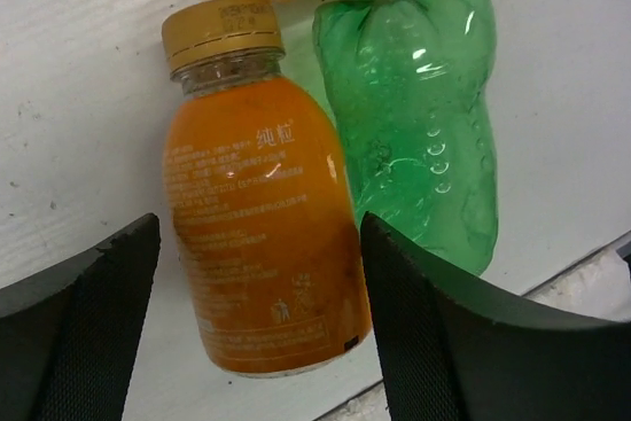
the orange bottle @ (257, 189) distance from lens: 125 millimeters.
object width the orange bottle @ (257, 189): 55 millimeters.
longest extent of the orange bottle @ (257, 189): 113 millimeters.
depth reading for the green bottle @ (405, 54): 140 millimeters.
